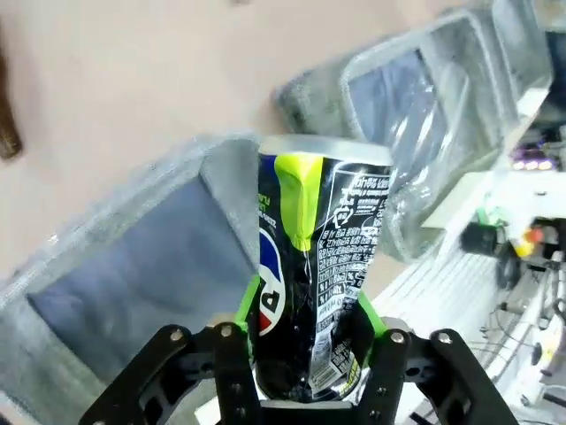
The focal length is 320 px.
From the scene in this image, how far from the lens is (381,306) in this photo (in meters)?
0.605

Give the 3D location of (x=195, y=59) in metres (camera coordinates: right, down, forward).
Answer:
(-0.090, -0.162, 0.296)

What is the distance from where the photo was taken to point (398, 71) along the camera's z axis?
393 millimetres

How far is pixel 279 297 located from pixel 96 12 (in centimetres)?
33.4

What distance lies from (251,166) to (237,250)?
0.303ft

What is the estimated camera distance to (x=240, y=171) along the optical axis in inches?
11.51

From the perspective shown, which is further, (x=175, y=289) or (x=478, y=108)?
(x=478, y=108)

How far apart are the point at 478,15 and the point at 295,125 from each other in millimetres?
363

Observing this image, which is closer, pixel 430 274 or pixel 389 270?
pixel 389 270

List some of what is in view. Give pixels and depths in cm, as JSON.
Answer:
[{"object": "dented can", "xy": [318, 266], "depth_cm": 10.5}]

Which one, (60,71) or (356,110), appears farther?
(356,110)

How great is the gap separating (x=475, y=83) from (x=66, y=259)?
553mm

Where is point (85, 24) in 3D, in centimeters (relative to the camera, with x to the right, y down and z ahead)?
(-20.2, -19.7, 24.1)

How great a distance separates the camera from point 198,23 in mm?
291

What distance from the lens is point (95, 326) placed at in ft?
0.898

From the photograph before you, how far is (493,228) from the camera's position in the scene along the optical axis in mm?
656

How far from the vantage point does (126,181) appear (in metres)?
0.283

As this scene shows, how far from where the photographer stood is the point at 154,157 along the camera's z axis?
0.957 feet
